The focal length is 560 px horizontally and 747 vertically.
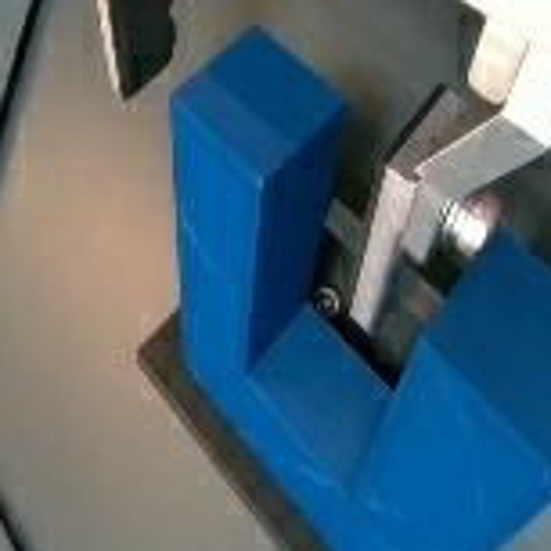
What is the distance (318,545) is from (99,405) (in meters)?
0.136

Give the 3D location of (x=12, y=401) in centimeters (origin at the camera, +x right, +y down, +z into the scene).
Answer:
(-15.0, 5.4, 30.5)

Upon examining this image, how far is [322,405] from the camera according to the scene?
0.557ft

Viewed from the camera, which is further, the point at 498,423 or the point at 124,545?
the point at 124,545

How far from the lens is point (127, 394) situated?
265mm

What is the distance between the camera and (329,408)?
170 mm

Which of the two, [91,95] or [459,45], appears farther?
[91,95]

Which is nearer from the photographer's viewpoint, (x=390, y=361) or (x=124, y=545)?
(x=390, y=361)

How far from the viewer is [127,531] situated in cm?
26.9

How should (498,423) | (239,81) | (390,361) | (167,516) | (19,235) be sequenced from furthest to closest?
(19,235) > (167,516) > (390,361) > (239,81) > (498,423)

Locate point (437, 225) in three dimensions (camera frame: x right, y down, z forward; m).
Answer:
(0.032, -0.007, 0.115)

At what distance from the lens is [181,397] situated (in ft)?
0.673

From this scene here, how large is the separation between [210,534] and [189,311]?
3.95 inches

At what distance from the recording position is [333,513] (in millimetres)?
171

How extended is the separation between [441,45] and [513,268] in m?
0.096

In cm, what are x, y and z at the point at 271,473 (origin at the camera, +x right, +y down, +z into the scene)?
(-0.2, 5.1, 19.4)

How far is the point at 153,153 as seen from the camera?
25.1 cm

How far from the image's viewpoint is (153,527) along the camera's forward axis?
26.1 cm

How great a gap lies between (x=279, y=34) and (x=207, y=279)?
3.78 inches

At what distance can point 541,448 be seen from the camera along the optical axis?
99mm

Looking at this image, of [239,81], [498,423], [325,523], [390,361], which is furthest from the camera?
[390,361]

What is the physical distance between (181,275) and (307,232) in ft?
0.140
